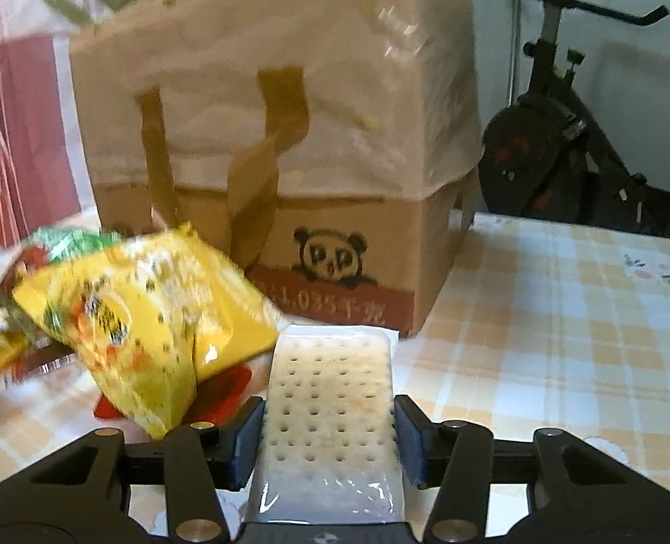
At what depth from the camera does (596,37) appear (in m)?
1.105

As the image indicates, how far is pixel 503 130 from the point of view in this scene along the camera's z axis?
1.323m

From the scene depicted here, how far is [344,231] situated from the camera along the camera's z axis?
0.242m

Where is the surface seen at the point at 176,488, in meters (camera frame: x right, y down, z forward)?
(-0.027, 0.037, 0.065)

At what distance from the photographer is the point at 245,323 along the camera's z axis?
0.219 m

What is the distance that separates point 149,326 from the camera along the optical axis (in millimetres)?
182

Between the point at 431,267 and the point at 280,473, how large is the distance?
0.572 feet

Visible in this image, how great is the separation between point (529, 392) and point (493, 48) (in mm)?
1601

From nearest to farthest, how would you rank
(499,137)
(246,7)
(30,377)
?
(246,7)
(30,377)
(499,137)

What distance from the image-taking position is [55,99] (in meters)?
0.558

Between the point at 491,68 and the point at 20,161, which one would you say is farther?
the point at 491,68

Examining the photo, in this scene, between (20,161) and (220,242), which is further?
(20,161)

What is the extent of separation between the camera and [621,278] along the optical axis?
30.4cm

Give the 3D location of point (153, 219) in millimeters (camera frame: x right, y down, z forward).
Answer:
(-138, -41, 311)

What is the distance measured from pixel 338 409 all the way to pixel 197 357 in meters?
0.097

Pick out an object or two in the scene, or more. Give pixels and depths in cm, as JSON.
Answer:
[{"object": "cracker pack", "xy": [331, 414], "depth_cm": 12.6}, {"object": "panda-printed carton", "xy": [348, 269], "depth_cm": 25.2}]

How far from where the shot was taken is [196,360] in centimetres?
19.7

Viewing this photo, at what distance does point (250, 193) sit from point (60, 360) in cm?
17.6
